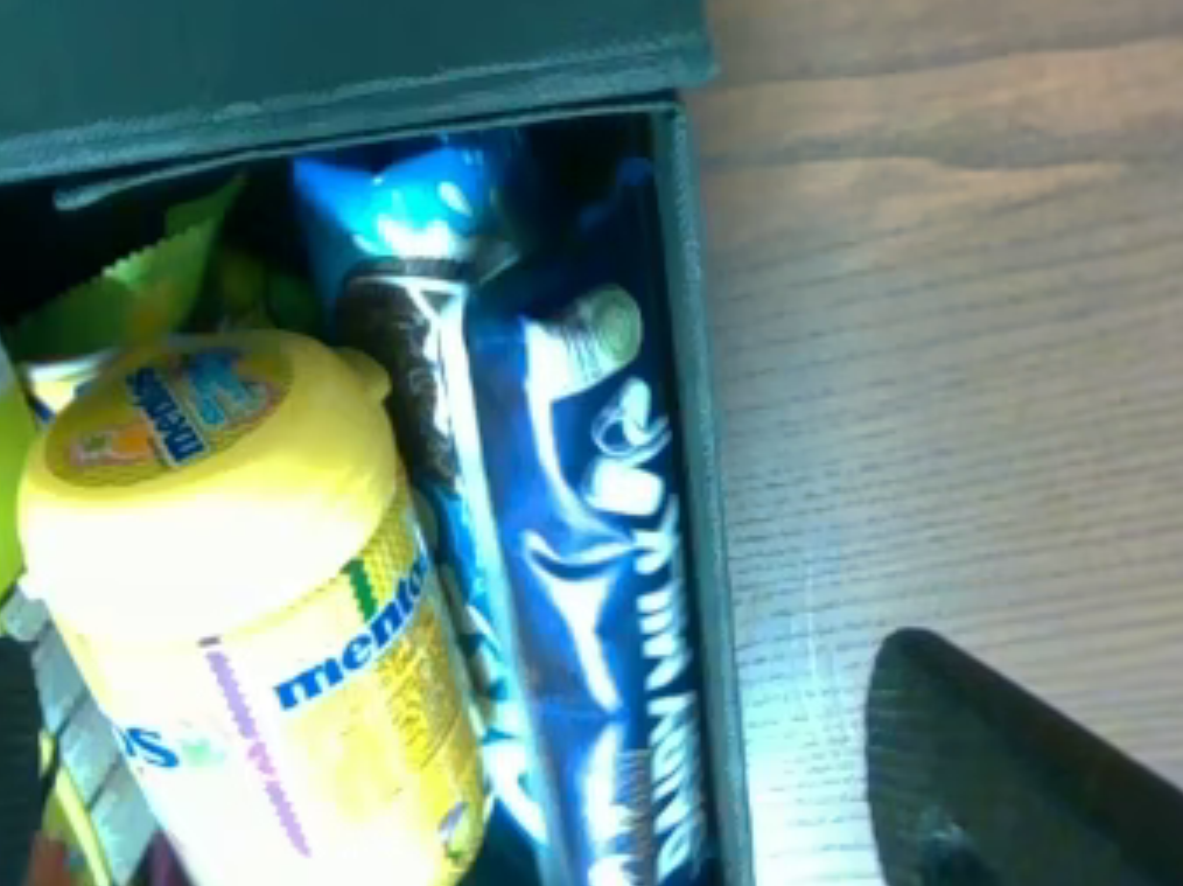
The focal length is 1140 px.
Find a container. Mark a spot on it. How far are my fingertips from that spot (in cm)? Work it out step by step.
Where the fingertips would meet: at (435, 723), depth ≈ 9.5 cm
Container: at (218, 516), depth ≈ 15.1 cm
Ahead = object depth − fingertip depth = 15.1 − 9.5 = 5.6 cm
Right of the fingertips ≈ -2.9 cm
Down from the fingertips ≈ -0.7 cm
Straight-line distance = √(ahead² + right² + down²) = √(5.6² + (-2.9)² + (-0.7)²) = 6.3 cm
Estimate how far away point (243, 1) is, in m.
0.132
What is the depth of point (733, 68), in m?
0.202
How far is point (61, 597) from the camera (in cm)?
15.8
